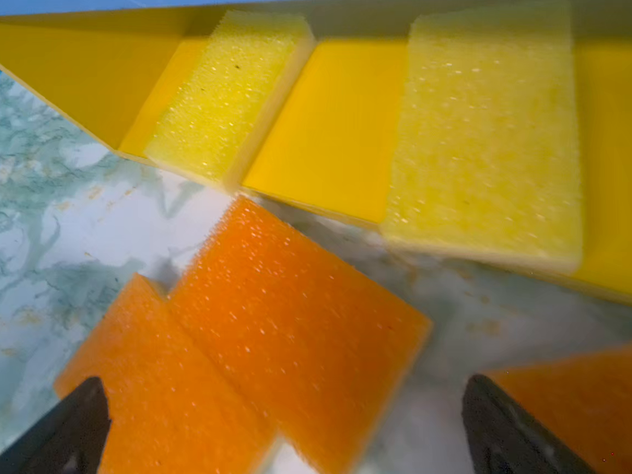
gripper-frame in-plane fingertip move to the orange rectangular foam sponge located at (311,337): right 0.6 inches, down 1.3 inches
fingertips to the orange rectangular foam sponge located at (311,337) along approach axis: 2.0 inches
